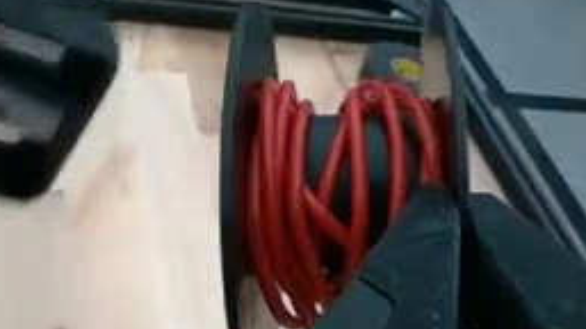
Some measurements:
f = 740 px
distance from camera to the spot at pixel [580, 174] (centimeters)?
=> The range from the camera to the spot at pixel [580, 174] is 195.2cm.
How far back from the lens is the small black reel at [256, 193] (centimeters)?
=> The estimated depth of the small black reel at [256, 193] from the camera is 11.6cm.
Tell me how far it is between the spot at pixel [133, 163] and the spot at pixel [30, 183]. Answer in centimeters.
=> Straight-line distance, the spot at pixel [133, 163] to the spot at pixel [30, 183]: 28.4cm.
Work out how far the spot at pixel [473, 142] is from the camera's viewpoint. Answer in centimeters.
=> The spot at pixel [473, 142] sits 60.0cm from the camera.
How far is the spot at pixel [23, 69] from where the picture was taken (centimeters)?
=> The estimated depth of the spot at pixel [23, 69] from the camera is 18.4cm.
